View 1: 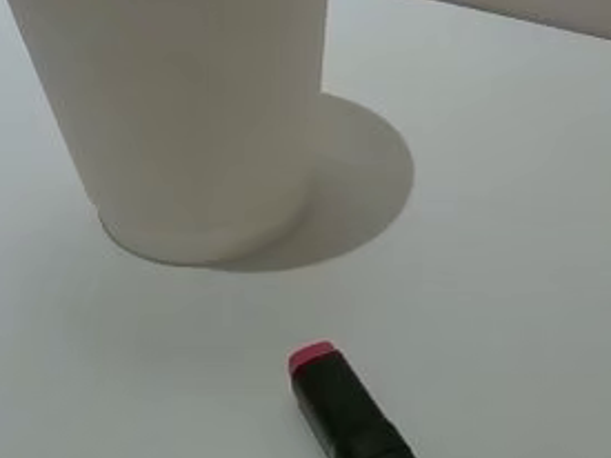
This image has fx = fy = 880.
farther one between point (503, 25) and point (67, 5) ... point (503, 25)
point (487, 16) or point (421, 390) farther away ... point (487, 16)
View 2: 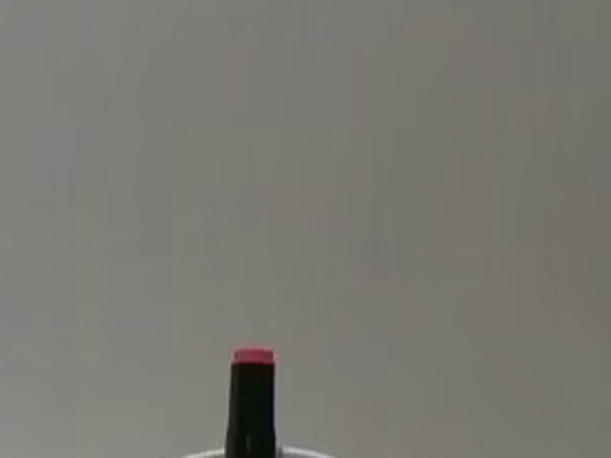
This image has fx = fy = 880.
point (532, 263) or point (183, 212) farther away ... point (183, 212)
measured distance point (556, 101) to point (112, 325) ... 255 millimeters
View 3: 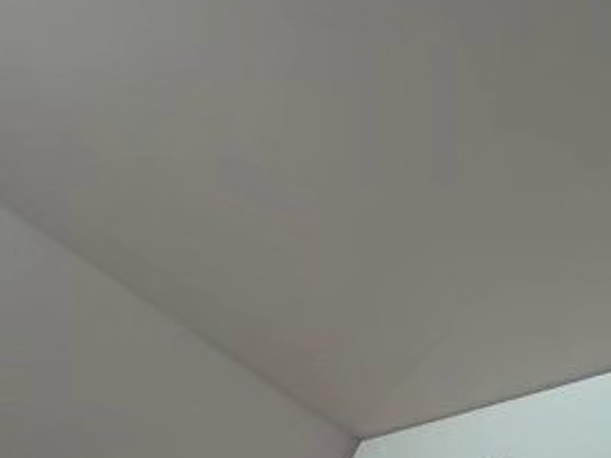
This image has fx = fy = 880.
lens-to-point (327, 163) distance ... 579 millimeters
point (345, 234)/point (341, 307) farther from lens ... point (341, 307)
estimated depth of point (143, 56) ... 578 millimeters
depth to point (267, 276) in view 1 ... 262 millimeters
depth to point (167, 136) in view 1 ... 238 millimeters
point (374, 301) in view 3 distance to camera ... 707 millimeters
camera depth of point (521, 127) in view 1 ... 305 millimeters
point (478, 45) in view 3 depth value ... 434 millimeters
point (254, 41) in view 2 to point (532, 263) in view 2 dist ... 150 millimeters
